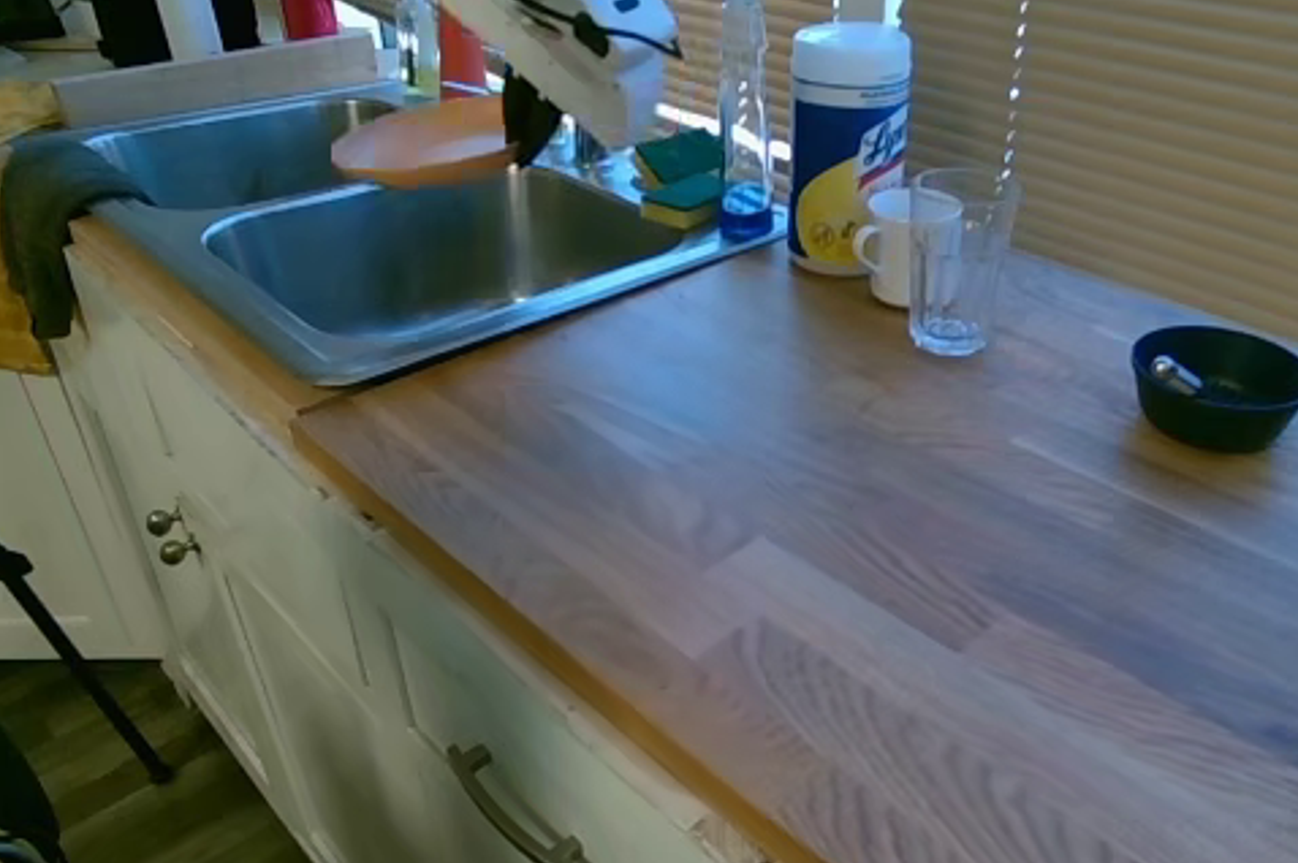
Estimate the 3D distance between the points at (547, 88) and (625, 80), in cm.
8.9
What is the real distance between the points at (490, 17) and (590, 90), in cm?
10.1
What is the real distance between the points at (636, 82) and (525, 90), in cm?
12.4
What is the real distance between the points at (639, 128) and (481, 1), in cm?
15.2
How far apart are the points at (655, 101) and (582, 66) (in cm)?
5.7
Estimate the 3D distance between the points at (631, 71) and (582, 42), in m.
0.04
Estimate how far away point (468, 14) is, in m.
0.81
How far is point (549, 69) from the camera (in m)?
0.79
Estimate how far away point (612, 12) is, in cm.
72.2
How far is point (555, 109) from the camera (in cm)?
83.7
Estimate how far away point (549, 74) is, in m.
0.79
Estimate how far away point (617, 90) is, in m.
0.75
